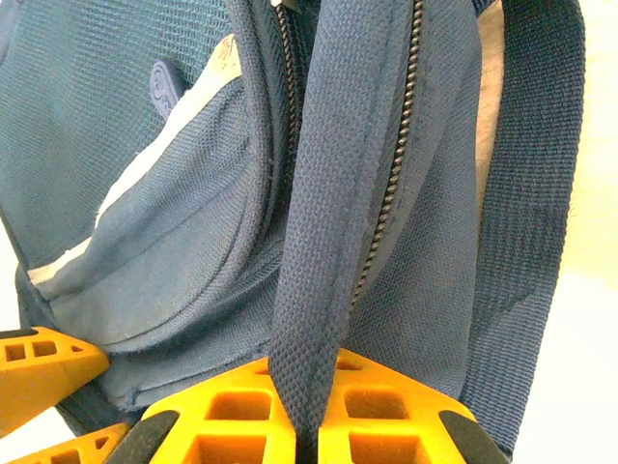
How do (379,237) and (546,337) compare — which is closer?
(379,237)

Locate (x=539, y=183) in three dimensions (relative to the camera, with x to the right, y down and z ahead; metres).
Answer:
(0.069, -0.014, 0.113)

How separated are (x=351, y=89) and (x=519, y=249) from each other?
8.4 cm

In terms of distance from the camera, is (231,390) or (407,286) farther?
(407,286)

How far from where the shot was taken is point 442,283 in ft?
0.34

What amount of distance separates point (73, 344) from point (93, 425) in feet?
0.15

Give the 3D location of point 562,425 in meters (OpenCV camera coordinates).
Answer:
(0.077, 0.059, 0.114)

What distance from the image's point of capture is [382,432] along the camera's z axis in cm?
5.9

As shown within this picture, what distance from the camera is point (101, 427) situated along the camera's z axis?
0.636 feet

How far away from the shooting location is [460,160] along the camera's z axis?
99 millimetres

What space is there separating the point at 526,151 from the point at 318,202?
83mm

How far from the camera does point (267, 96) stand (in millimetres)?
105

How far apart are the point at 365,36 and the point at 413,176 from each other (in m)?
0.03

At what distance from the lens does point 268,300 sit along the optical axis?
0.12 meters

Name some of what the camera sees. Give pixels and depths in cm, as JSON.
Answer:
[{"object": "dark woven strap", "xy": [338, 192], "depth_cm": 6.5}]

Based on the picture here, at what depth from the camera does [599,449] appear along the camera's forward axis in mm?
109

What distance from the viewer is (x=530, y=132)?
114 millimetres
